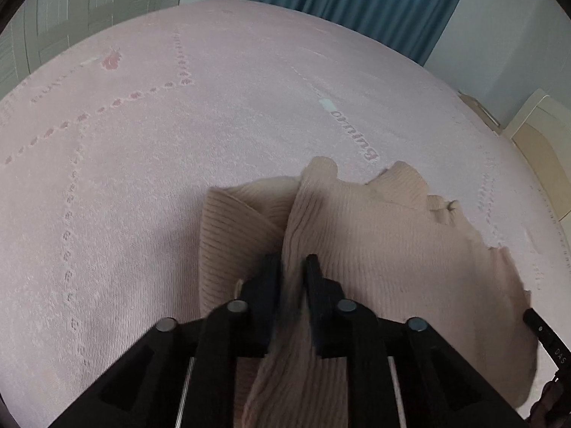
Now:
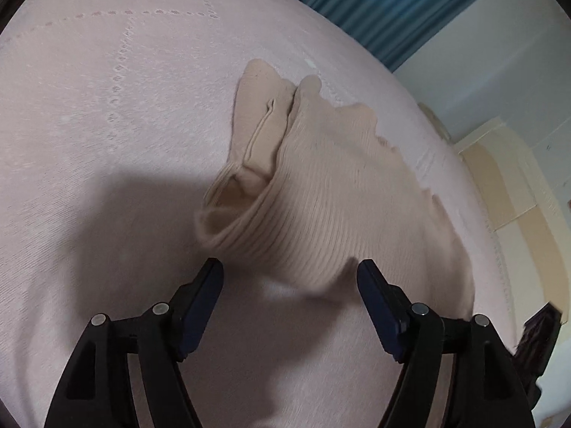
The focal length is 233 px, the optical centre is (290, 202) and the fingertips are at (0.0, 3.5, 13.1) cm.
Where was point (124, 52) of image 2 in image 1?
[71, 201]
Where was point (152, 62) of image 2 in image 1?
[99, 212]
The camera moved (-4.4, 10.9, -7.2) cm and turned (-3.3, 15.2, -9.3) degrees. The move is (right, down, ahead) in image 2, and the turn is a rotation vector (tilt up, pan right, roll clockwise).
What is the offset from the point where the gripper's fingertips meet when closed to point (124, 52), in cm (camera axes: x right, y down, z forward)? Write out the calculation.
Match in image 1: (71, 201)
Lens distortion: too large to triangulate
Estimated depth ≈ 14.7 cm
Right of the camera ≈ -16.2 cm
Down from the camera ≈ -14.7 cm
From the fingertips = (right, down, depth) - fingertips = (-16.2, -14.7, 14.7) - (0.0, 3.5, 13.1) = (-16.2, -18.2, 1.6) cm
Would the fingertips close on that exact spot? no
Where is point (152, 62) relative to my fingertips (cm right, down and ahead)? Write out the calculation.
Match in image 1: (99, 212)
Lens distortion: too large to triangulate
Estimated depth ≈ 16.2 cm
Right of the camera ≈ -13.1 cm
Down from the camera ≈ -13.3 cm
From the fingertips = (right, down, depth) - fingertips = (-13.1, -13.3, 16.2) - (0.0, 3.5, 13.1) = (-13.1, -16.8, 3.1) cm
Would the fingertips close on that exact spot? no
